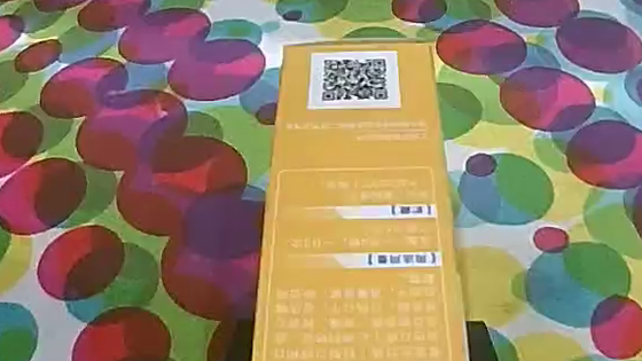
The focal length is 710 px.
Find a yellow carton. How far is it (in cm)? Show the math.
Position in the image: (357, 224)
Opposite edges: (257, 293), (463, 293)
Size in pixels = 463 - 257 = 206 px
Actual size ≈ 2.7 cm
Distance = focal length * actual size / size in pixels = 710 * 2.7 / 206 = 9.3 cm
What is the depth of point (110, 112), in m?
0.204
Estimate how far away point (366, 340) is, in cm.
8.4
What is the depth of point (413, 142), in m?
0.106
